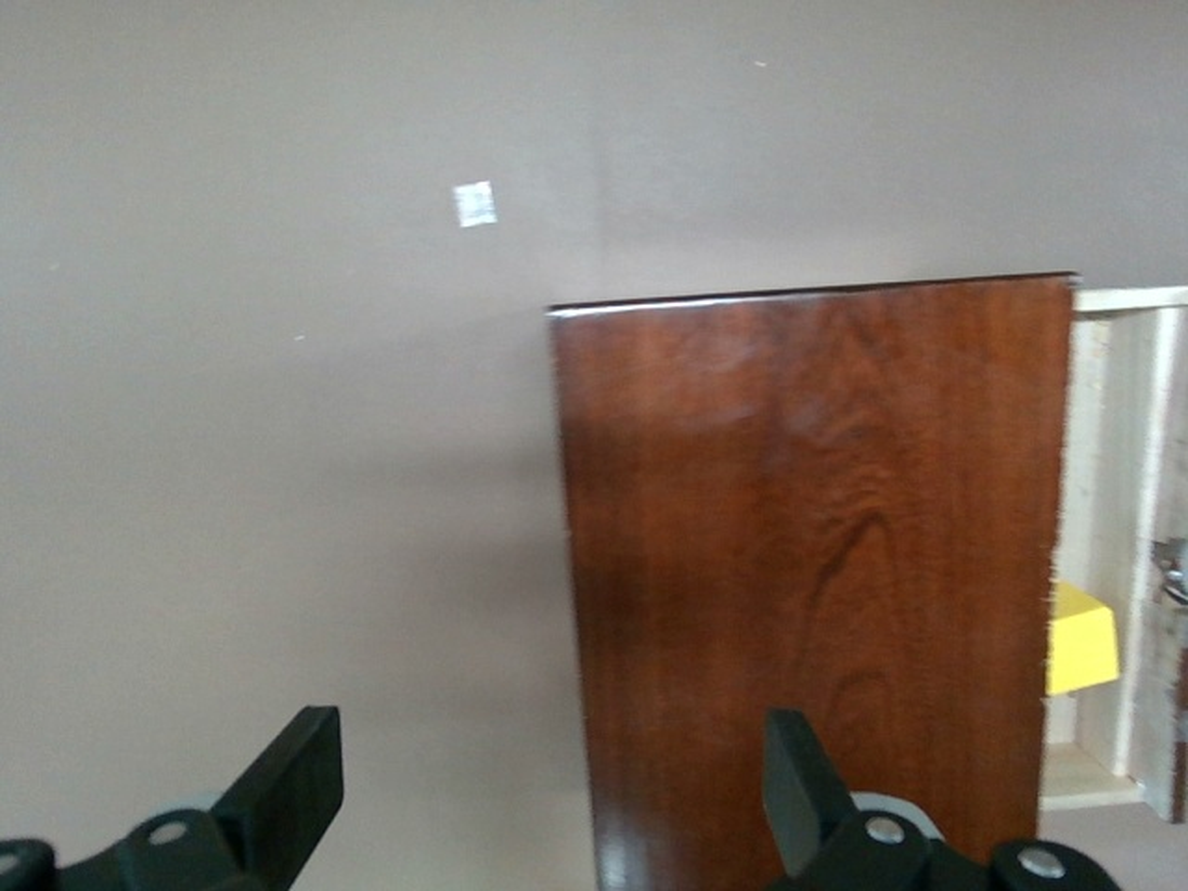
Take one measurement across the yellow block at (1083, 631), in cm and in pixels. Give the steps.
Physical size ≈ 5.9 cm
Edges: (1083, 591), (1083, 687)
Size in the image = 687 − 591 = 96 px
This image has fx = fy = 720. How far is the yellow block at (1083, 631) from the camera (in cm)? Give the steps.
Depth = focal length × physical size / size in the image = 720 × 5.9 / 96 = 44.2 cm
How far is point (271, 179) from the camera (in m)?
0.523
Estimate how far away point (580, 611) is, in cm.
37.5
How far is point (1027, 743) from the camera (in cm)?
39.8
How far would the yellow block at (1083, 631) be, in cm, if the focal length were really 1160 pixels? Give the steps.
Depth = focal length × physical size / size in the image = 1160 × 5.9 / 96 = 71.3 cm
